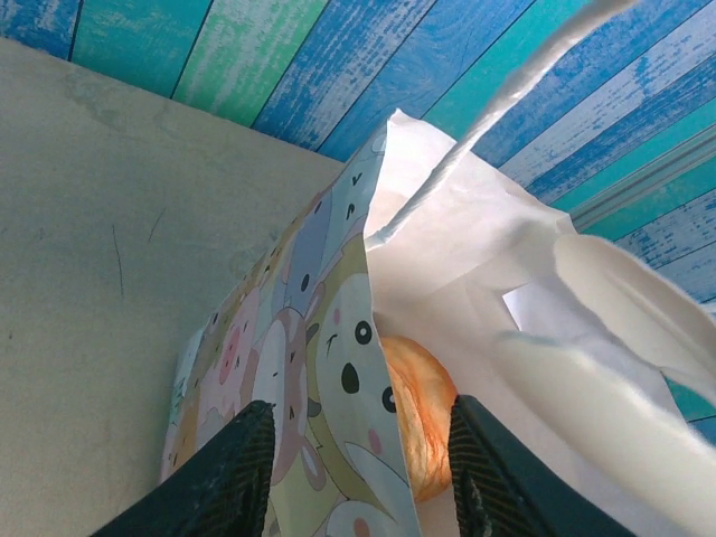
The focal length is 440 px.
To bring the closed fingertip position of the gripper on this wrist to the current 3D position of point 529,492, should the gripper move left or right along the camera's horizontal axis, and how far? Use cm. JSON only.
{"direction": "right", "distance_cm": 2.2}

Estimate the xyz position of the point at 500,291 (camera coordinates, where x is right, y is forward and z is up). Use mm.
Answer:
(77, 239, -12)

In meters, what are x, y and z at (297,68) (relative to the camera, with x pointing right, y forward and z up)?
(-0.070, 0.480, 0.221)

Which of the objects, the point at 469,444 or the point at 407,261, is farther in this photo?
the point at 407,261

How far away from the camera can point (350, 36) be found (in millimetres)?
459

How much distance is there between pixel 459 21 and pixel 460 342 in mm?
377

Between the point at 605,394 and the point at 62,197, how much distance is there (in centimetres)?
39.2

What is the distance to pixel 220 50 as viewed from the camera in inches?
17.47

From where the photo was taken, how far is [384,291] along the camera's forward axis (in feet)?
0.877

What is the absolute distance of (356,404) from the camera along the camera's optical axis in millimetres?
101

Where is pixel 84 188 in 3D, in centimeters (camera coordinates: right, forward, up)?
(-22.5, 35.4, 6.6)

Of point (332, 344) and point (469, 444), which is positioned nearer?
point (469, 444)

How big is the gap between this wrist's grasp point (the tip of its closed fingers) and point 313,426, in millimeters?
24

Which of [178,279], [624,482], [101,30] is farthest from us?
[101,30]

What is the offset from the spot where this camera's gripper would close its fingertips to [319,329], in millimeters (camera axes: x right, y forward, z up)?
(-12, 29, 16)

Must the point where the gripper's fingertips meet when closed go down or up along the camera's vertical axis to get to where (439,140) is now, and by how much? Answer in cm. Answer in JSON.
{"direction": "up", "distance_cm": 8.2}

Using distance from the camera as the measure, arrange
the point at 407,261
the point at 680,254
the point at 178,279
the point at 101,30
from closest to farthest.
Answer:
the point at 407,261 < the point at 178,279 < the point at 101,30 < the point at 680,254

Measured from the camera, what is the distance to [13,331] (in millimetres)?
280

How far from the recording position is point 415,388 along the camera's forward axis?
0.736 ft

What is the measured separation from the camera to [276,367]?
0.143 m

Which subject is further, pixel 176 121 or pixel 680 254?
pixel 680 254

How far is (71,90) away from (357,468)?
44.1 centimetres

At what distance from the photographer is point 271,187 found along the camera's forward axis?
487 millimetres

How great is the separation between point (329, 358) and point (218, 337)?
141mm

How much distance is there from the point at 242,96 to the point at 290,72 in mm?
62

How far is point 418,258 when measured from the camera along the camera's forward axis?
0.238 metres

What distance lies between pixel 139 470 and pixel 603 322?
29.3 cm
